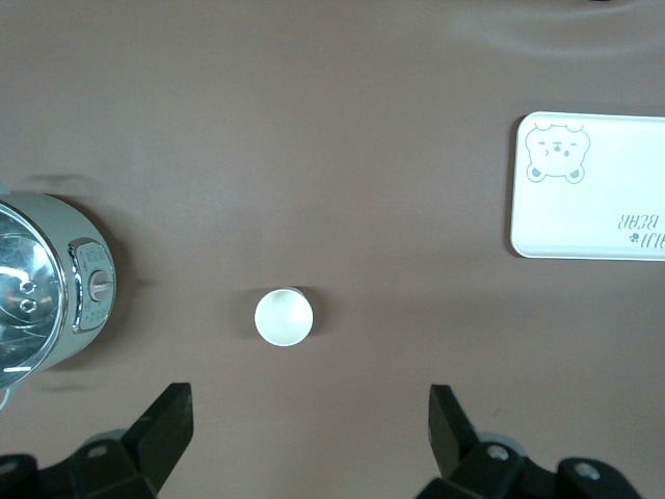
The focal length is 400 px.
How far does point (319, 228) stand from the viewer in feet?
2.009

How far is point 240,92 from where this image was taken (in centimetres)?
59.0

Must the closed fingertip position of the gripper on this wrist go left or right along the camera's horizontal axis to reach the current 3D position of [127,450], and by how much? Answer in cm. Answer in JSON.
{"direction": "left", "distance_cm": 4.8}

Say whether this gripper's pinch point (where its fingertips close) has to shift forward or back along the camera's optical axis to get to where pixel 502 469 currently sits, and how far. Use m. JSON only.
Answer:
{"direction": "back", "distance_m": 0.067}

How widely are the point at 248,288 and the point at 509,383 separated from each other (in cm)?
44.3

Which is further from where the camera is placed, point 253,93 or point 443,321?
point 443,321

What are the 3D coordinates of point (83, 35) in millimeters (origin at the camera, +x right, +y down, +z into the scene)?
(-361, -312, 572)

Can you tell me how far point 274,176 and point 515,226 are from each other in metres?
0.378

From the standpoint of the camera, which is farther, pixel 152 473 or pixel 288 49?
pixel 288 49

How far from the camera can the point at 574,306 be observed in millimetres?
642

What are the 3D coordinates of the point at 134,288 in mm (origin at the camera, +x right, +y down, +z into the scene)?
(-304, 52, 606)

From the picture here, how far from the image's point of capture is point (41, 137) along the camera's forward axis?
580mm

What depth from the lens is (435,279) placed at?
62.7 centimetres

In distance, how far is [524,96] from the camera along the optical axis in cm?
61.0

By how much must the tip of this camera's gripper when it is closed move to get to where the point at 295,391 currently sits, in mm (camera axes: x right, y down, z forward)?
(-53, 153, 467)

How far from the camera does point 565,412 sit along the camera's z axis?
657mm

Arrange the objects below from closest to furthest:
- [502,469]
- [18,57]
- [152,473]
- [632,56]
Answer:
[502,469]
[152,473]
[18,57]
[632,56]

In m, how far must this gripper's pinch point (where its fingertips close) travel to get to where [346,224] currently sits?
0.463

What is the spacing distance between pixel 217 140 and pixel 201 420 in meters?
0.431

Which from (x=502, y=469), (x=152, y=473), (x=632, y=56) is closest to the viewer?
(x=502, y=469)

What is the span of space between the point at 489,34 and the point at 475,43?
0.025 metres

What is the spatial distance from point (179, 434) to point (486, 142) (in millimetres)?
600

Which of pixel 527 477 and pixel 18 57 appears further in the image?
pixel 18 57

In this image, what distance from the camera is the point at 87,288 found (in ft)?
1.663

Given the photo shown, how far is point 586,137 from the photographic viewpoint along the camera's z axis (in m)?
0.618

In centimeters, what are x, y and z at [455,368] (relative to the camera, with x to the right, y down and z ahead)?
(19.1, 18.3, 64.1)

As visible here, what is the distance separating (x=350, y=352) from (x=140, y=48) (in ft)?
1.798
